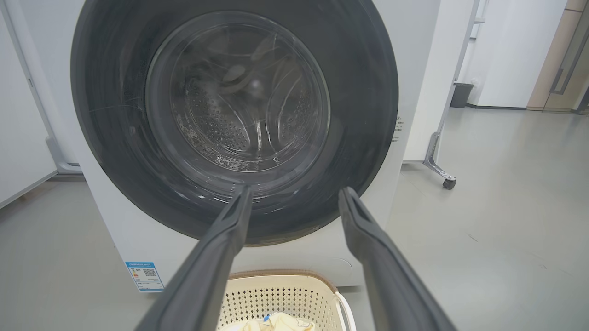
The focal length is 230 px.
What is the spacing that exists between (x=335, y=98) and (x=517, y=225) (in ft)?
3.265

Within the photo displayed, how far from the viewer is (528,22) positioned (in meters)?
2.255

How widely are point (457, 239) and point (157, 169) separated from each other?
0.925 meters

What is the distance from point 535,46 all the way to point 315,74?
3.483m

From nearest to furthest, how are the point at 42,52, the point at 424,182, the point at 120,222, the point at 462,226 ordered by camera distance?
the point at 42,52
the point at 120,222
the point at 462,226
the point at 424,182

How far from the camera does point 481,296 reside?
0.576 meters

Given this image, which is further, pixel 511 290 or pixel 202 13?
pixel 511 290

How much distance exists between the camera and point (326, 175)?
0.395 metres

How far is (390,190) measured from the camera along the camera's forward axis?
44.6 centimetres

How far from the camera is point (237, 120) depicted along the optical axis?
41.6 cm

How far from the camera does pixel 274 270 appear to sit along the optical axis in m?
0.486

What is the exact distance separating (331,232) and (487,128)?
2.283 meters

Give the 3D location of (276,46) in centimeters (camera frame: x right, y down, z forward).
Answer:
(-2.3, -16.8, 33.6)

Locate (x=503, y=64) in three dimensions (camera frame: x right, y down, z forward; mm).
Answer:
(2445, -1100, 2510)

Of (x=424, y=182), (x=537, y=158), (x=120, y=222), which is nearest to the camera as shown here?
(x=120, y=222)

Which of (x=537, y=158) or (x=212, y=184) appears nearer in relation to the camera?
(x=212, y=184)

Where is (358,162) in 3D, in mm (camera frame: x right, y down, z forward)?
(108, 6, 373)

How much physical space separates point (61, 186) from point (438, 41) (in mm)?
1820

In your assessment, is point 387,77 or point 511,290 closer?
point 387,77

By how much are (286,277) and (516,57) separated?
11.482ft

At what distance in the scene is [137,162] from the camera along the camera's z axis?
0.369m

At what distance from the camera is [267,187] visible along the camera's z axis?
0.443 meters

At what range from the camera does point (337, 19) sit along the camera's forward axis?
0.929 ft
